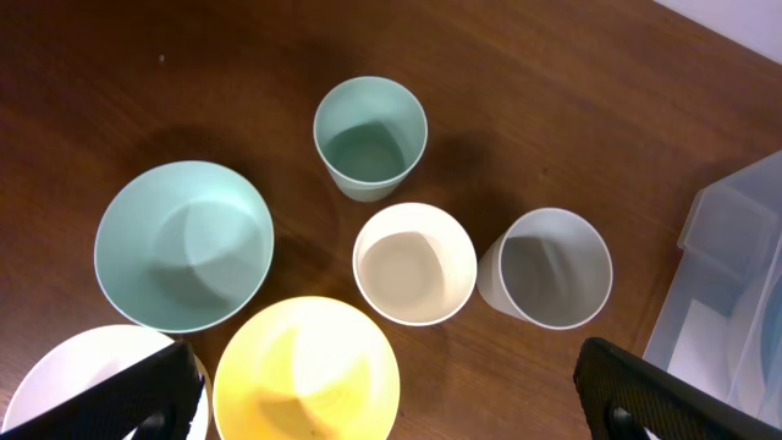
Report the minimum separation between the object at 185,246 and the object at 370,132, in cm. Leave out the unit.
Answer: 5
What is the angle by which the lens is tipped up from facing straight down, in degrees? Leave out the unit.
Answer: 15
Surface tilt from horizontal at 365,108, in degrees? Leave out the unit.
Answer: 85
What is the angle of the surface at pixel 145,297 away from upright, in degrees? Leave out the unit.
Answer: 21
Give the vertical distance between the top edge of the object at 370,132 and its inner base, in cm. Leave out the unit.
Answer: 9
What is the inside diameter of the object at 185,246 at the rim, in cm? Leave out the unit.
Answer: 11
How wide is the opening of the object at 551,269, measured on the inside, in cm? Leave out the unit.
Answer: 7
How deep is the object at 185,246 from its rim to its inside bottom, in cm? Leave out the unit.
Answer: 4
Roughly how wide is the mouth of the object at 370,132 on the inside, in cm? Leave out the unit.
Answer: 7
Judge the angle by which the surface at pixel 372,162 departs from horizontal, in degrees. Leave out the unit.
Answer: 3
